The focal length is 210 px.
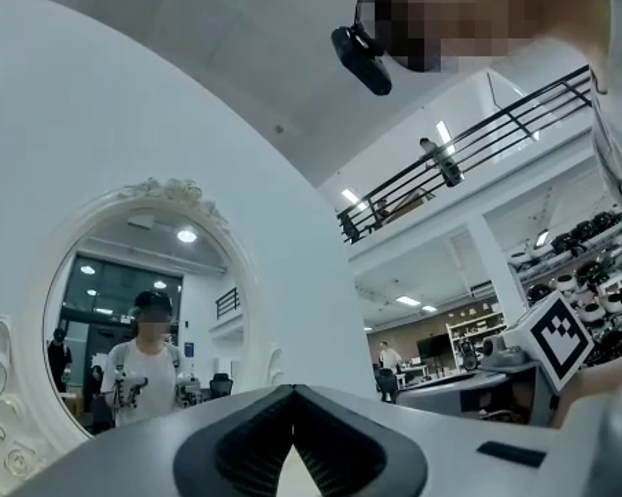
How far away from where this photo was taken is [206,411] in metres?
0.062

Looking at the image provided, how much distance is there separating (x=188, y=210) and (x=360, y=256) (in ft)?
9.923

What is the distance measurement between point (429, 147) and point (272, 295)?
165.20 inches

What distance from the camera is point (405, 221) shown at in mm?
2989

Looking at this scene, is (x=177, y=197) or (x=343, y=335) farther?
(x=343, y=335)

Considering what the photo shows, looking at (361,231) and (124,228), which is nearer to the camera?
(124,228)

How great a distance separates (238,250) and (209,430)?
547mm

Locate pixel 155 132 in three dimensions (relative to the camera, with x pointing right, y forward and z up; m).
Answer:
(-0.501, 0.553, 0.411)

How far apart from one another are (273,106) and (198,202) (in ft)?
13.179

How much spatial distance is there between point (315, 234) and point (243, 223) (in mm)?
464

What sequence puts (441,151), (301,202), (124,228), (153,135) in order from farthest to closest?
(441,151) → (301,202) → (153,135) → (124,228)

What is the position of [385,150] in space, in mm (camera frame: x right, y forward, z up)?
(1553, 4163, 2068)

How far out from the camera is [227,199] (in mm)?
665

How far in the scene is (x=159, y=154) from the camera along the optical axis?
1.728ft

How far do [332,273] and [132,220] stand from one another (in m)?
0.839

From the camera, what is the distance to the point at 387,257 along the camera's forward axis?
3074 mm

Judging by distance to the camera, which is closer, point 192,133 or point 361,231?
point 192,133

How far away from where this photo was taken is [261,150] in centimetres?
107.1

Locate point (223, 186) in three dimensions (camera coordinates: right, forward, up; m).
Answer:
(-0.302, 0.685, 0.227)

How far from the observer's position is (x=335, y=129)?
4.021 m

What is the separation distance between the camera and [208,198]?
1.806 ft

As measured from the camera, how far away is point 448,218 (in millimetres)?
2705

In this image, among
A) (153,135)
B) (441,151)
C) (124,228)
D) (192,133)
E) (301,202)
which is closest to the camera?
(124,228)
